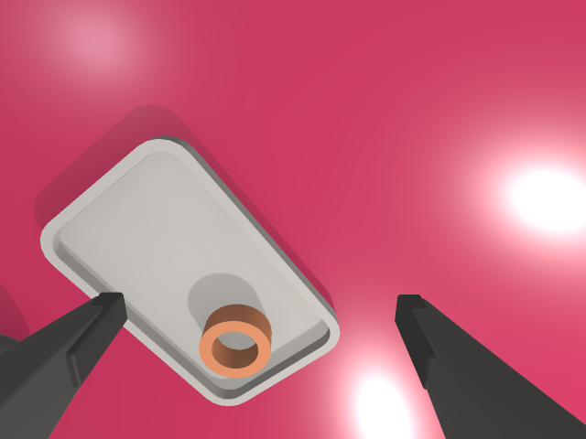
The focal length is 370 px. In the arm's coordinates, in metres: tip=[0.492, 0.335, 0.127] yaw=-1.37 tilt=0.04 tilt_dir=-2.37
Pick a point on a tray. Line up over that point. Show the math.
Tray: at (188, 266)
Going straight down, the gripper lands at: (272, 193)
Gap right in the image ≈ -0.056 m
Gap up in the image ≈ -0.052 m
Image right, in the arm's axes = (cos(yaw), sin(yaw)) = (cos(-1.37), sin(-1.37)) = (0.199, -0.980)
Image up, in the arm's axes = (-sin(yaw), cos(yaw)) = (0.980, 0.199)
Move = gap right × image right + gap up × image up = -0.056 × (0.199, -0.980) + (-0.052) × (0.980, 0.199) = (-0.062, 0.045) m
Target = tip + move = (0.492, 0.335) + (-0.062, 0.045) = (0.430, 0.380) m
Length of the move = √((-0.062)² + 0.045²) = 0.077 m
Lined up to begin with (within 0.02 m)? 0.077 ≥ 0.02, so no
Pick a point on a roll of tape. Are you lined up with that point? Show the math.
Roll of tape: at (231, 357)
Going straight down, the gripper lands at: (272, 193)
Gap right in the image ≈ -0.030 m
Gap up in the image ≈ -0.121 m
Image right, in the arm's axes = (cos(yaw), sin(yaw)) = (cos(-1.37), sin(-1.37)) = (0.199, -0.980)
Image up, in the arm's axes = (-sin(yaw), cos(yaw)) = (0.980, 0.199)
Move = gap right × image right + gap up × image up = -0.030 × (0.199, -0.980) + (-0.121) × (0.980, 0.199) = (-0.125, 0.005) m
Target = tip + move = (0.492, 0.335) + (-0.125, 0.005) = (0.367, 0.340) m
Length of the move = √((-0.125)² + 0.005²) = 0.125 m
Lined up (within 0.02 m)? 0.125 ≥ 0.02, so no
